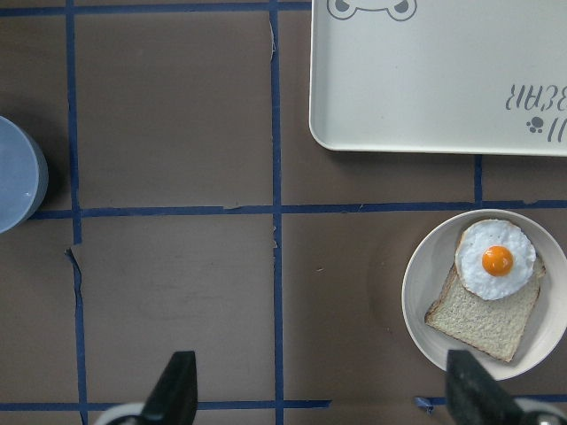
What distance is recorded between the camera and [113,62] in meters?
0.484

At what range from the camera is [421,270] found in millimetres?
486

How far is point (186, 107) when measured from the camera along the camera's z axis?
1.595 ft

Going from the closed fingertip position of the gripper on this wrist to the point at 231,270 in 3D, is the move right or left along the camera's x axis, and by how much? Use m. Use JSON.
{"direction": "left", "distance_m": 0.079}

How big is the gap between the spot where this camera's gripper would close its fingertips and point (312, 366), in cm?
36.4

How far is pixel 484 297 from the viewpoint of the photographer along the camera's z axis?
1.540ft

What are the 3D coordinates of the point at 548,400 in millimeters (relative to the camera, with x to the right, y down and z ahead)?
(323, 234, 503)

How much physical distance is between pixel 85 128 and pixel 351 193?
32.6cm

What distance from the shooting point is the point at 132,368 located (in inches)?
19.72

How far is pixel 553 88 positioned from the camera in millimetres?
483

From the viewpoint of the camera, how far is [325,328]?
1.633 ft

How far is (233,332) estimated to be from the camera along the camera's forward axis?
499 mm

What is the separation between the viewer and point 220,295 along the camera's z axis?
1.629 feet

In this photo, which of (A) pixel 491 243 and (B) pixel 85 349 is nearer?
(A) pixel 491 243

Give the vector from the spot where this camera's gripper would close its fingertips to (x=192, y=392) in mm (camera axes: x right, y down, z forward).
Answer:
(-44, 4, -20)

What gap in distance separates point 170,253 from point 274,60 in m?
0.261

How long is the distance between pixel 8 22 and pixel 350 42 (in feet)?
1.330

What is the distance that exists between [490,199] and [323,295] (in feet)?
0.755

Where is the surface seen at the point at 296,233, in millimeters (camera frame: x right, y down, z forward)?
(11, 26, 493)

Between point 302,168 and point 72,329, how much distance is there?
1.122 ft

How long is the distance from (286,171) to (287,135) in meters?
0.043

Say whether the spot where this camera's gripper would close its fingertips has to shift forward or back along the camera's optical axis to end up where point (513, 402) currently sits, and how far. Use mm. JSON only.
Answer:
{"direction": "back", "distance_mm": 49}

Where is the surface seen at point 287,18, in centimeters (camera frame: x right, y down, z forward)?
(0.0, -22.8, 48.1)
